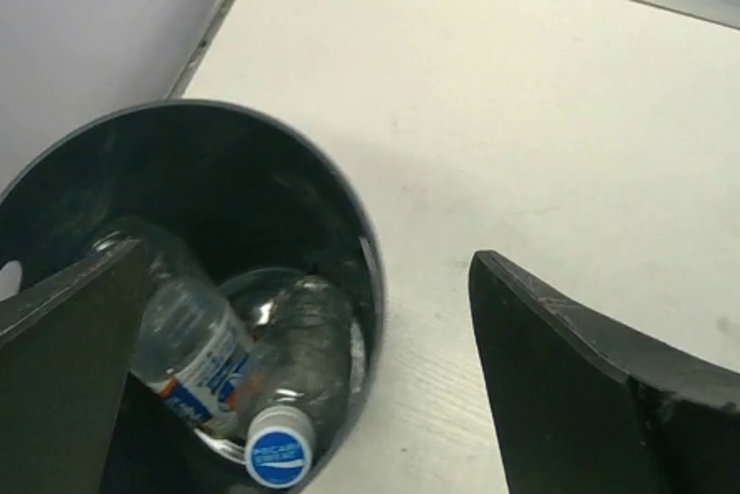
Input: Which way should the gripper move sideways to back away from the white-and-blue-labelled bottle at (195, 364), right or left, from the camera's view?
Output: right
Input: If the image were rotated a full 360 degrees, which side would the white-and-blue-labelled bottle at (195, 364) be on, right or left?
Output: left
